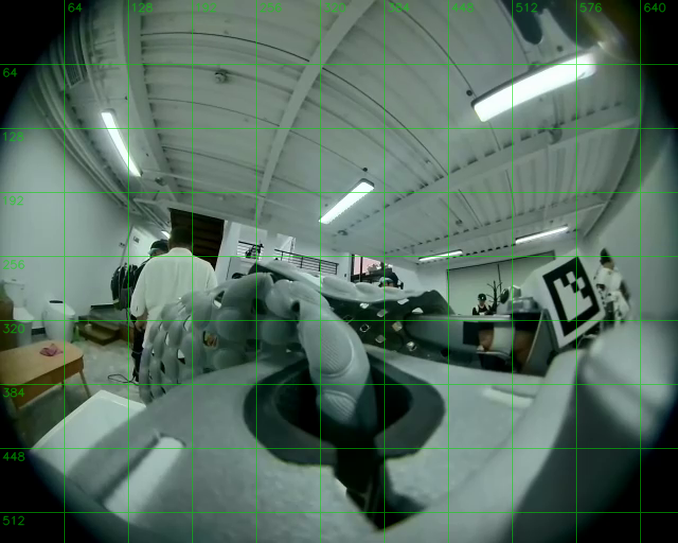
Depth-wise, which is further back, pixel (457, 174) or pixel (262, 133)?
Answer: pixel (457, 174)
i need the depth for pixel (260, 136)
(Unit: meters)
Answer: 1.30 m
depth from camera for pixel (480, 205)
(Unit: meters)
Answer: 1.98 m
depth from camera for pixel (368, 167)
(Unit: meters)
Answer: 1.72 m
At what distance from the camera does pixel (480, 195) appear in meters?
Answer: 1.79 m
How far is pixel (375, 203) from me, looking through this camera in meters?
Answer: 2.41 m
